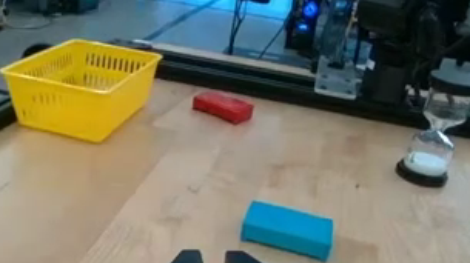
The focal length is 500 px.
The longest measurement of the blue rectangle at (x=287, y=228) is around 6.2 cm.
The distance from the camera to the blue rectangle at (x=287, y=228) is 34.9 cm.
